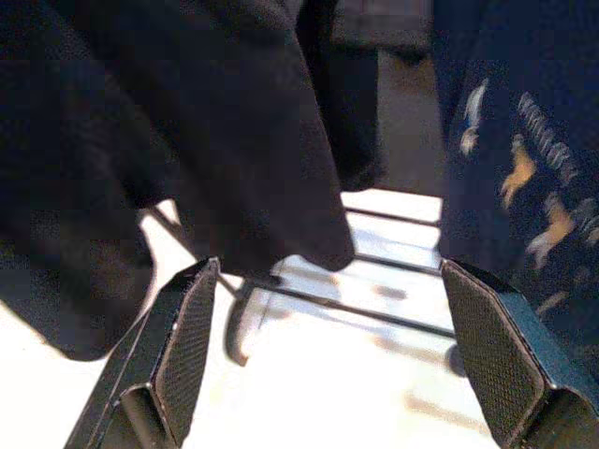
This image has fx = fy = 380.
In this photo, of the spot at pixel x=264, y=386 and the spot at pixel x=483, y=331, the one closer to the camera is the spot at pixel x=483, y=331.
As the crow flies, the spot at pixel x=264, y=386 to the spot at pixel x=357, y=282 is 29.1 cm.
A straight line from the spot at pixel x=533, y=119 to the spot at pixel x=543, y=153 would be 2.4 cm long.
